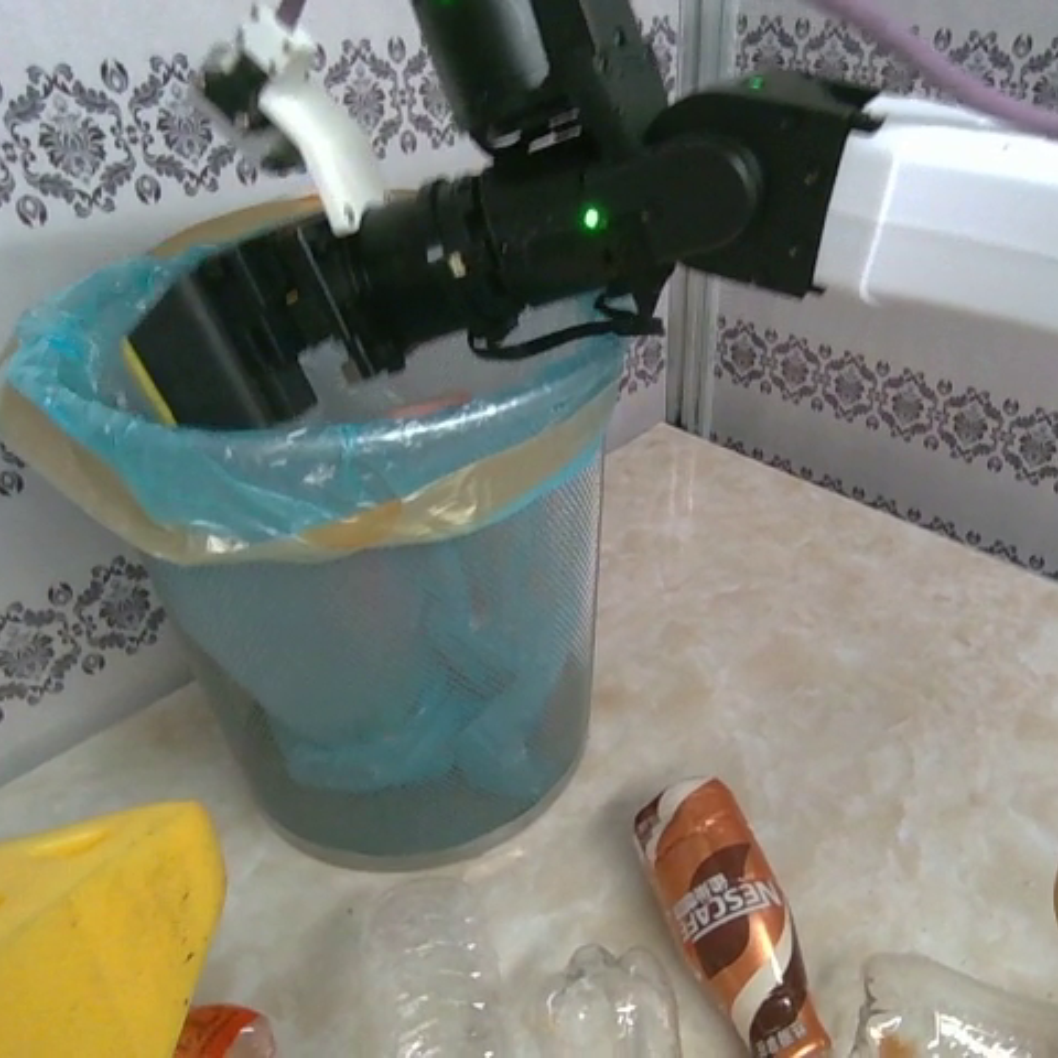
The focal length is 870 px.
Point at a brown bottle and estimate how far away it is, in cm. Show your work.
Pixel: (724, 902)
Edges: (684, 953), (784, 903)
Size in pixels = √((784 - 684)² + (953 - 903)²) = 112 px
Actual size ≈ 5.3 cm
Distance = focal length · actual size / size in pixels = 870 · 5.3 / 112 = 41.2 cm
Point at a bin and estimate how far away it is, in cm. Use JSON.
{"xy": [375, 571], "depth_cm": 35.5}
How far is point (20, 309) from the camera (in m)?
0.448
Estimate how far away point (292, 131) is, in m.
0.310
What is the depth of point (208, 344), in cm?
30.7
